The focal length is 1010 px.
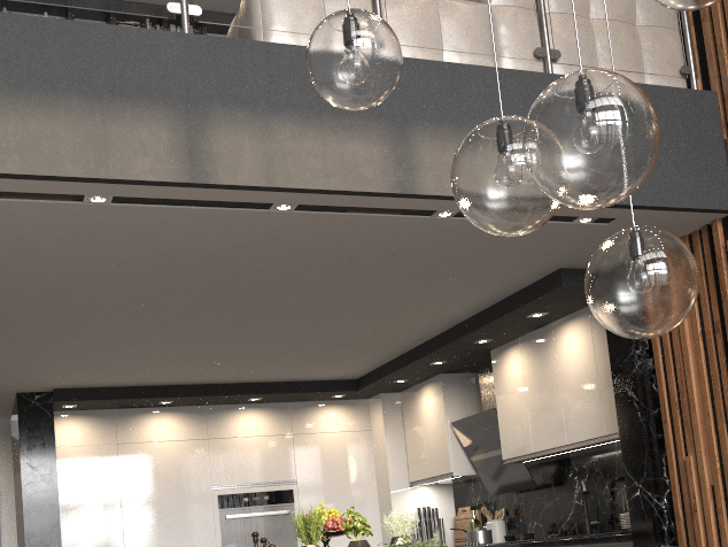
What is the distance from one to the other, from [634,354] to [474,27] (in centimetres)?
193

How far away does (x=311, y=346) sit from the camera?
277 inches

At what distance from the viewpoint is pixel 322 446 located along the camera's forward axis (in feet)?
28.7

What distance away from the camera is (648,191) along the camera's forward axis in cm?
469

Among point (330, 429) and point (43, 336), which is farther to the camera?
point (330, 429)

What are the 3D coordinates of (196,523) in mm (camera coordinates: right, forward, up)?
(-1383, 8164, -2051)

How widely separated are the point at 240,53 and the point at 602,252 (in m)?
2.40

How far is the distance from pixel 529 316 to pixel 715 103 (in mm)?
1805

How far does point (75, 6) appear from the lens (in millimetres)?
4032

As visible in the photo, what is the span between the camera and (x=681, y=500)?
5127 millimetres

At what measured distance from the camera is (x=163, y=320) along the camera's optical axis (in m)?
5.91

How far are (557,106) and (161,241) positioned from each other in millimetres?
3068

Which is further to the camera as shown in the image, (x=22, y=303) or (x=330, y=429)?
(x=330, y=429)

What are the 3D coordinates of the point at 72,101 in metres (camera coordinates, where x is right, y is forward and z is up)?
(-1.05, 3.84, 0.61)

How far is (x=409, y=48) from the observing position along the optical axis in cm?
455

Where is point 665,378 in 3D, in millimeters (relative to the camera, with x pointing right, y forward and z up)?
(1617, 5301, -557)

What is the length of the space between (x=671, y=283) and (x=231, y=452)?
6.82m

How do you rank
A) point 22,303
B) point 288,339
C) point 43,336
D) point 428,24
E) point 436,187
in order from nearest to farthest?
point 436,187
point 428,24
point 22,303
point 43,336
point 288,339

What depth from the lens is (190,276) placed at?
201 inches

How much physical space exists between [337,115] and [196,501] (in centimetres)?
490

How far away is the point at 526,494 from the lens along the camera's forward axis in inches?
297

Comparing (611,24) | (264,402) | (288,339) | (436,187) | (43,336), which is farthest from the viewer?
(264,402)
